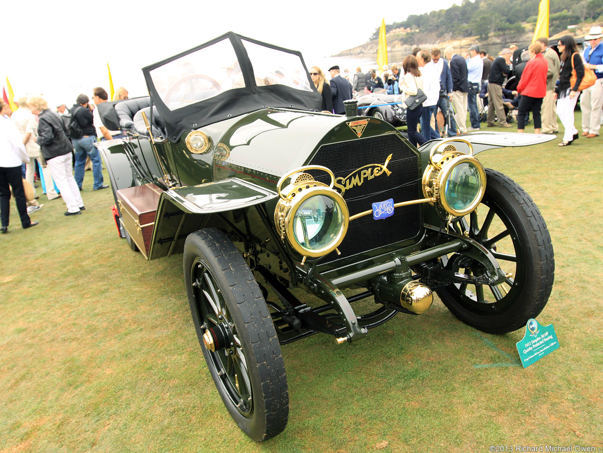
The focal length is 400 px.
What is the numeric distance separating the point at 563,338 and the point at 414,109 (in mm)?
5050

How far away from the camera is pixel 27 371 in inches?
108

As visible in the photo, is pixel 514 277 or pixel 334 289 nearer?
pixel 334 289

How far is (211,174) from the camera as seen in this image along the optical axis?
9.43 feet

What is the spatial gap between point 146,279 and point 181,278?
379mm

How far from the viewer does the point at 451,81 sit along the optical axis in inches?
317

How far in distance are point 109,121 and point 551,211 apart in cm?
531

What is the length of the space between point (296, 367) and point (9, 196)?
574 centimetres

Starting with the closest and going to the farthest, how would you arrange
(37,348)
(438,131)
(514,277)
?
(514,277) → (37,348) → (438,131)

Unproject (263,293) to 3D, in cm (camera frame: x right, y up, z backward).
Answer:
(-25, -45, -270)

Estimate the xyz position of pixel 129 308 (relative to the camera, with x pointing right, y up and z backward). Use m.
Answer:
(-1.46, -0.69, -3.49)

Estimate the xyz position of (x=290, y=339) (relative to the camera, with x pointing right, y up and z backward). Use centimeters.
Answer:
(-5, -60, -214)

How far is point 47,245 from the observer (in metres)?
5.38

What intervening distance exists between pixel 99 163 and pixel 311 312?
7.88 m

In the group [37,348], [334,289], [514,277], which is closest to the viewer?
[334,289]

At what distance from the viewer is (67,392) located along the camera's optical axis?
2.49 m

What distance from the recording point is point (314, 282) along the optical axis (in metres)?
2.03

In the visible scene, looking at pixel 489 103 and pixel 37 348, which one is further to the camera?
pixel 489 103

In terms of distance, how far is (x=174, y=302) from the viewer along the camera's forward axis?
348 cm

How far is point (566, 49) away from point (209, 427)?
7671 mm

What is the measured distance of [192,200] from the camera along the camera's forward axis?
6.26 feet

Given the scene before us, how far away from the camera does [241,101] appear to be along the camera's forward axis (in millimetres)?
3214

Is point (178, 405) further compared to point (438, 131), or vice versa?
point (438, 131)
